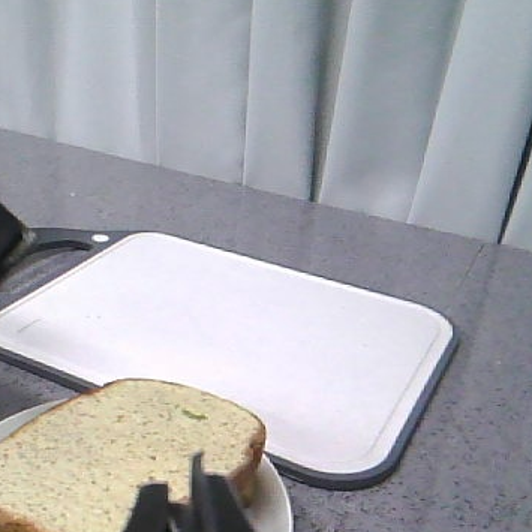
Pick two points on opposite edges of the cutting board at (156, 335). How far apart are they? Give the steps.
Actual span ≈ 32.5 cm
Edge pixels: (3, 293), (421, 409)
Span in the image = √((421 - 3)² + (409 - 293)²) = 434 px
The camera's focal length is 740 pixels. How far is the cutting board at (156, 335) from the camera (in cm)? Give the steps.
Depth = focal length × actual span / span in the image = 740 × 32.5 / 434 = 55.4 cm
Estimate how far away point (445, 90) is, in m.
0.695
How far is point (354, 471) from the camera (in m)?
0.421
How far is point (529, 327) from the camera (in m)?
0.591
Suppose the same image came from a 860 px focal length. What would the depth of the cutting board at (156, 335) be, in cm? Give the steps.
Depth = focal length × actual span / span in the image = 860 × 32.5 / 434 = 64.4 cm
